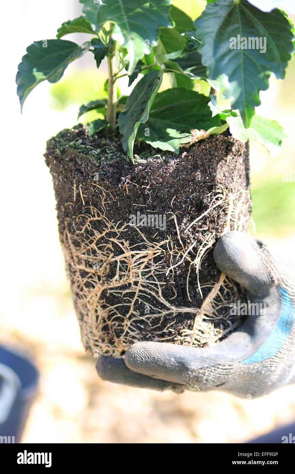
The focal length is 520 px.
The estimated depth of the spot at [184, 233] from the camera is 27.9cm.
Measured from the camera, the glove finger at [130, 376] is 31.3cm away.
The plant stem at [111, 91] appears at a camera distance of 30.4cm.
From where the picture was taken, the green leaf at [138, 108] is about 27.9cm away.
The distance between the lens and the spot at [110, 354] is 31.7cm.
